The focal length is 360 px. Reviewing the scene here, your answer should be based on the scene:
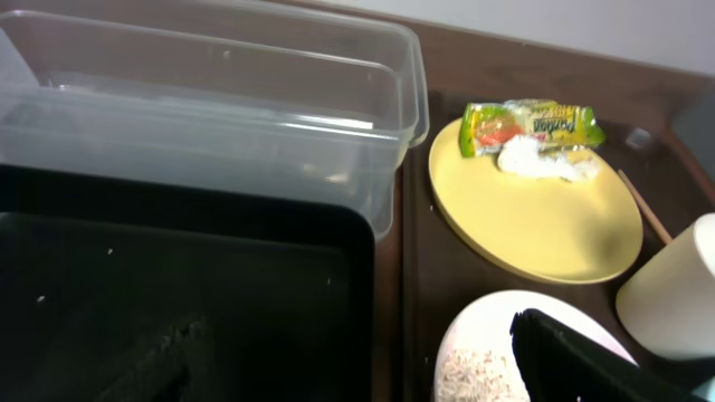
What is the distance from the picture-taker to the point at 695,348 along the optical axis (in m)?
0.218

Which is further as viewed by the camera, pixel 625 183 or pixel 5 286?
pixel 625 183

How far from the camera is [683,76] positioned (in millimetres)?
529

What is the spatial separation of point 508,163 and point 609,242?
0.340ft

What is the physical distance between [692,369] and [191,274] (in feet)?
1.125

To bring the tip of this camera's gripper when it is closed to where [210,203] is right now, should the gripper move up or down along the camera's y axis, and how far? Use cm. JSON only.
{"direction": "up", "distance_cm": 3.2}

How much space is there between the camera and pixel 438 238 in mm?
283

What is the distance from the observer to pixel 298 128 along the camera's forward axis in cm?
21.2

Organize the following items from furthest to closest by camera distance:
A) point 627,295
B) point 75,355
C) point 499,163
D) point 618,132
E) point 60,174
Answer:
point 618,132 → point 499,163 → point 627,295 → point 60,174 → point 75,355

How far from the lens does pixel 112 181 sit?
0.738ft

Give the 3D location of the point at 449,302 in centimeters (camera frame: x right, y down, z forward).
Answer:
(6.2, 7.0, 25.1)

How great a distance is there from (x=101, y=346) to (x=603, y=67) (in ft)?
2.098

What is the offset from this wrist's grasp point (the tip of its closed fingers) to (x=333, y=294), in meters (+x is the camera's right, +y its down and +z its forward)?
(-0.017, 0.028, 0.148)

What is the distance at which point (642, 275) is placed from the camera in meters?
0.246

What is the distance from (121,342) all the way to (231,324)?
0.199 ft

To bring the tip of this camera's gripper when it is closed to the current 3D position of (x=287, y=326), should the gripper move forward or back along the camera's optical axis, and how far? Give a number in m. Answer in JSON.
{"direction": "forward", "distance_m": 0.130}

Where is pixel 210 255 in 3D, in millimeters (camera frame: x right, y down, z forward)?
(-102, 37, 247)

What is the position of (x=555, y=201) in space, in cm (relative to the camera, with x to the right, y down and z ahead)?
(17.4, 0.0, 32.3)

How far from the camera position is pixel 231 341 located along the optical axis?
215mm

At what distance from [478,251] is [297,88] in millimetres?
210

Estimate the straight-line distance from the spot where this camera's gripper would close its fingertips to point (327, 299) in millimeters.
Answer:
150

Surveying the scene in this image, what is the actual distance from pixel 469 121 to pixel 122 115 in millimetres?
277

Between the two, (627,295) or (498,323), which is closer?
(498,323)

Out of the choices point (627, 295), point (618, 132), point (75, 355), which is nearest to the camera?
point (75, 355)

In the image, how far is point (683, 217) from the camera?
0.336 metres

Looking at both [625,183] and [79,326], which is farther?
[625,183]

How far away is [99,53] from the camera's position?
1.000ft
